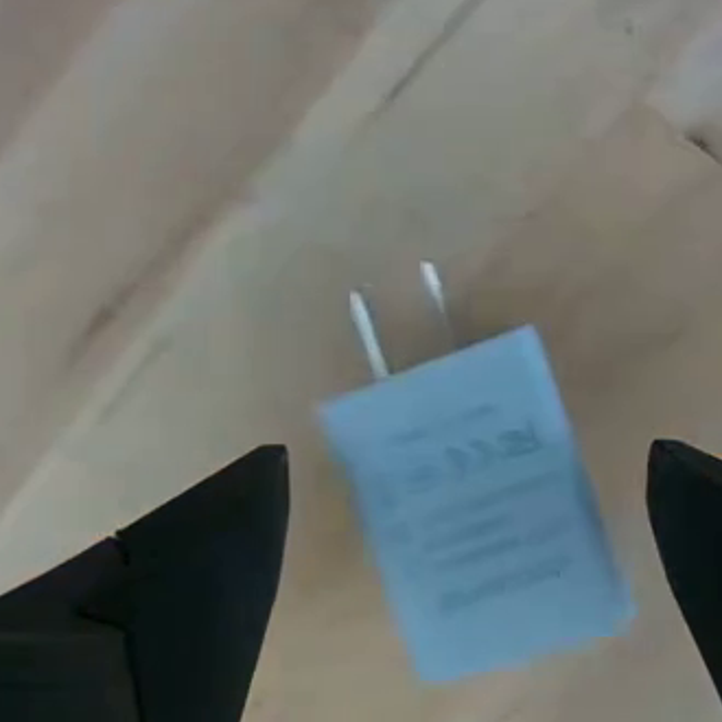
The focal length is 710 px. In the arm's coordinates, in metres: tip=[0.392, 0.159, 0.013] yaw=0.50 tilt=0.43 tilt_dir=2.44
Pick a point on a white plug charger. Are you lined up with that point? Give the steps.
White plug charger: at (475, 508)
Where the gripper would land: (485, 477)
Error right in the image ≈ -0.002 m
Error up in the image ≈ -0.005 m
Image right, in the arm's axes = (cos(yaw), sin(yaw)) = (cos(0.50), sin(0.50)) = (0.878, 0.479)
Image up, in the arm's axes = (-sin(yaw), cos(yaw)) = (-0.479, 0.878)
Move = error right × image right + error up × image up = -0.002 × (0.878, 0.479) + (-0.005) × (-0.479, 0.878) = (0.001, -0.005) m
Target = tip + move = (0.392, 0.159) + (0.001, -0.005) = (0.393, 0.154) m
Length of the move = √(0.001² + (-0.005)²) = 0.005 m
Lined up (within 0.02 m)? 0.005 < 0.02, so yes
